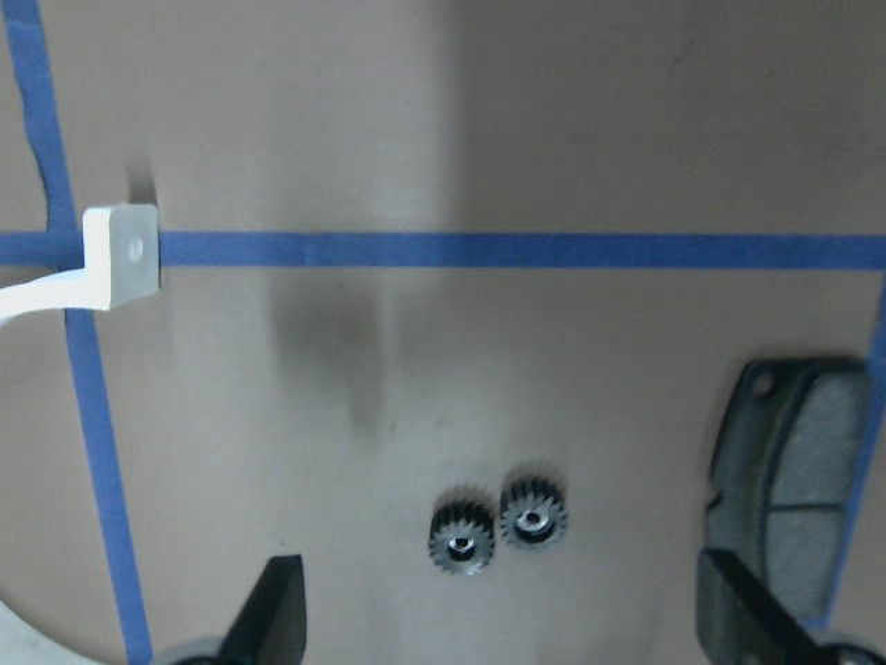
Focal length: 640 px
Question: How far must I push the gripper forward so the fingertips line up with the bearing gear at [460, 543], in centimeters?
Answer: about 5.1 cm

